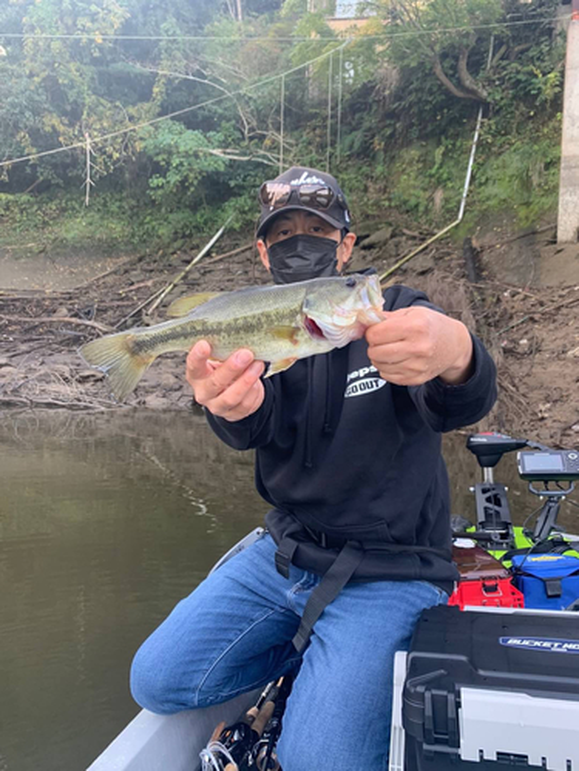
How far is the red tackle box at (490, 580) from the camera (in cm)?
231.8
